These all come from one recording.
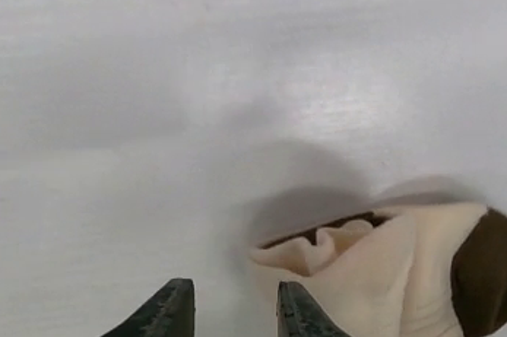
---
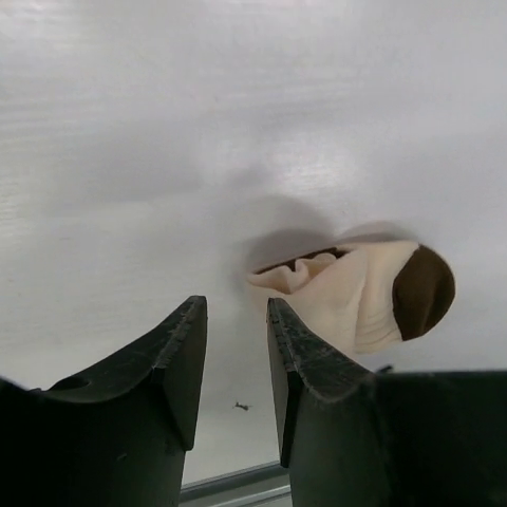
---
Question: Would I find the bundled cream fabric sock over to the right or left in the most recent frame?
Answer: Right.

